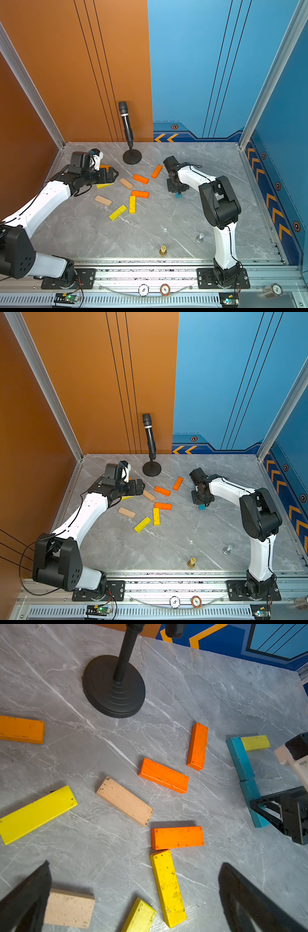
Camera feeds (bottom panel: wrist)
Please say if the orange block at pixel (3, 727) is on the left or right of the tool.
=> Hmm, left.
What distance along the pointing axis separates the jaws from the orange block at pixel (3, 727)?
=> 16.9 centimetres.
